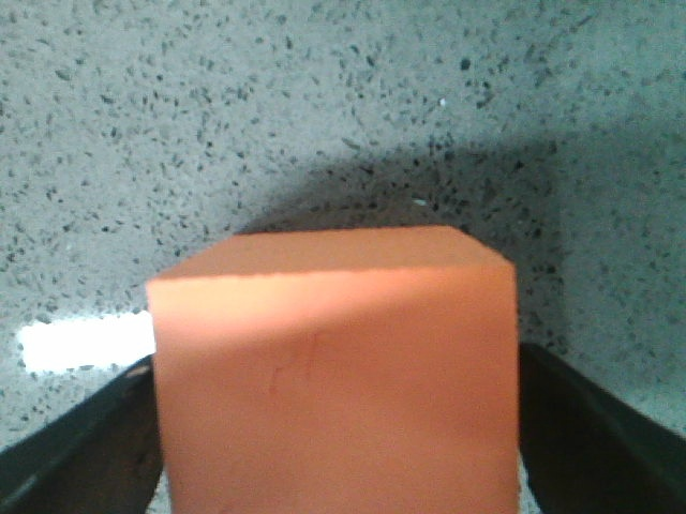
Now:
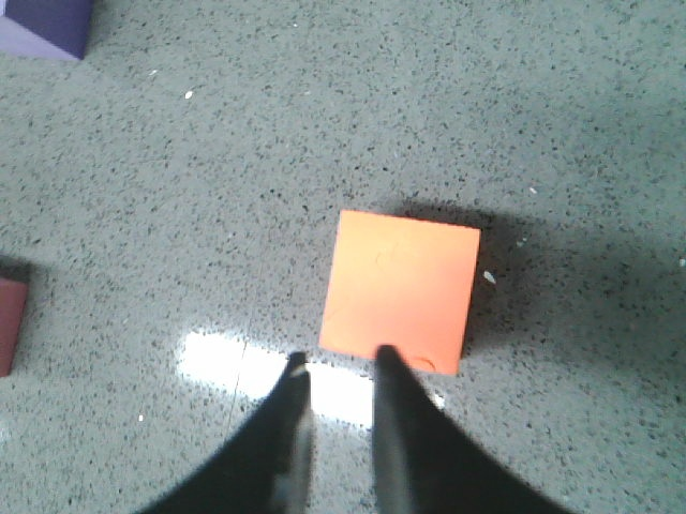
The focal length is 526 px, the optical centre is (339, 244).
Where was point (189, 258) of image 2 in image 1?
out of view
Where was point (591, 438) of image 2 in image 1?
out of view
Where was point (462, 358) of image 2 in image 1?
out of view
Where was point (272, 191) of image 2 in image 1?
out of view
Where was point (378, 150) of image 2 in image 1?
out of view
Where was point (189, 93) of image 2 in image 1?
out of view
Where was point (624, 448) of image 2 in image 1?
out of view
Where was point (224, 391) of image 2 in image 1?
out of view
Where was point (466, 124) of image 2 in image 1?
out of view
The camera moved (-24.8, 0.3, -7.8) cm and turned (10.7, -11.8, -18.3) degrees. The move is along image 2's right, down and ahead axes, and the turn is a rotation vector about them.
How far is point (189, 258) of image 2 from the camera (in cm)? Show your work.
Same point in image 1: out of view, so can't triangulate
Estimated depth ~ 30.7 cm
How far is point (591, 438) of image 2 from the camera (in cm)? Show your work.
Same point in image 1: out of view, so can't triangulate
Estimated depth ~ 25.0 cm
